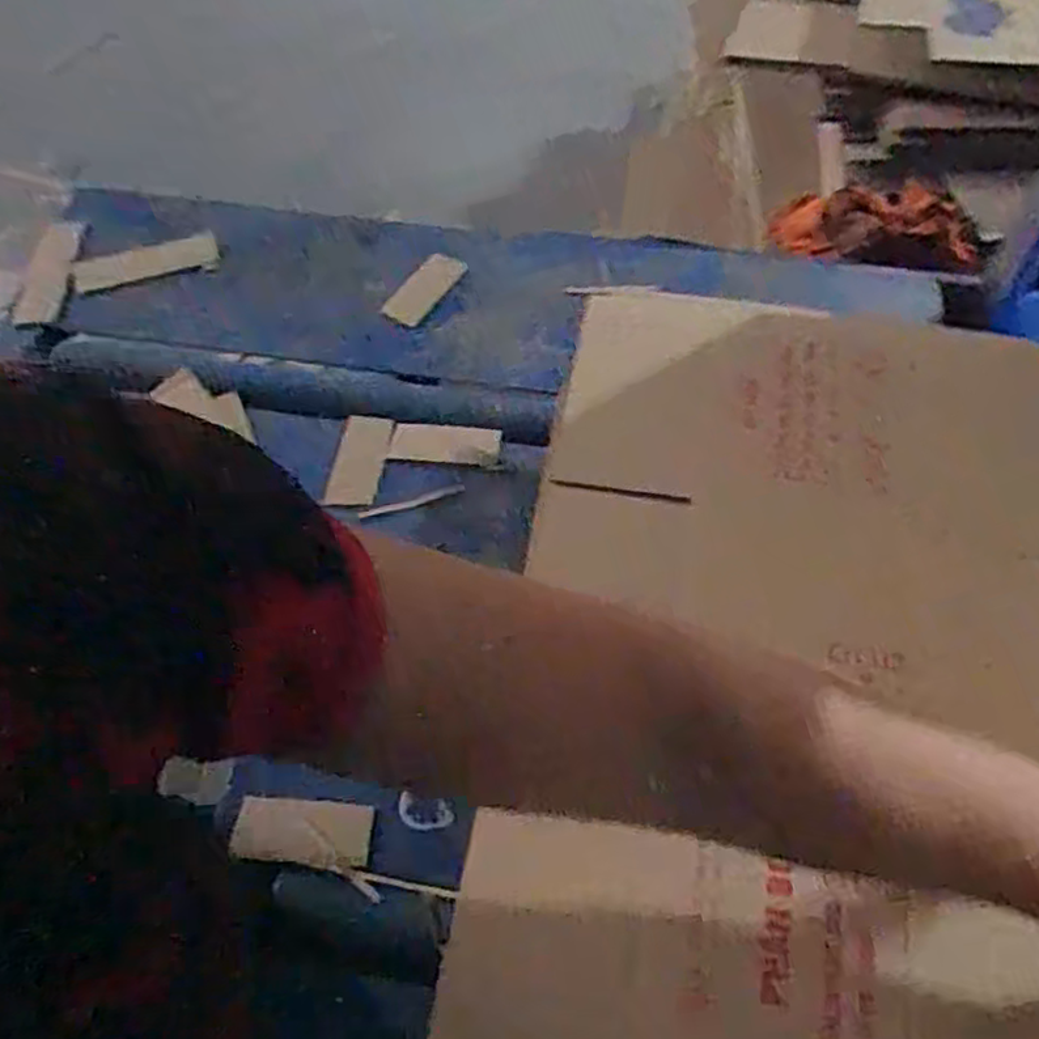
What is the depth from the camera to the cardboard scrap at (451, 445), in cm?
68.5
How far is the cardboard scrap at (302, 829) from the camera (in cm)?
52.9
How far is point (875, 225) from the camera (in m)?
1.230
